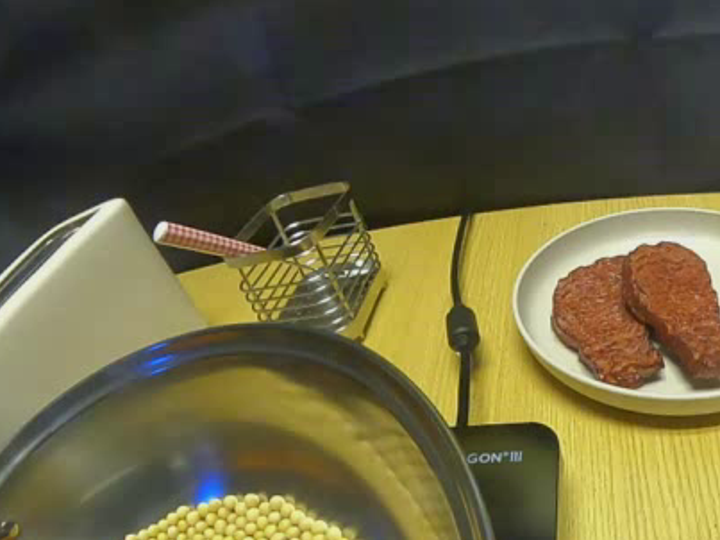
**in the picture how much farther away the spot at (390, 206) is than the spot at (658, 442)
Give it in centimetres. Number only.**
31.7

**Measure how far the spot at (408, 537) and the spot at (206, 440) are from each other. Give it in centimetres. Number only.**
11.7

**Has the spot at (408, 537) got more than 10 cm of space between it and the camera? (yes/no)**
Yes

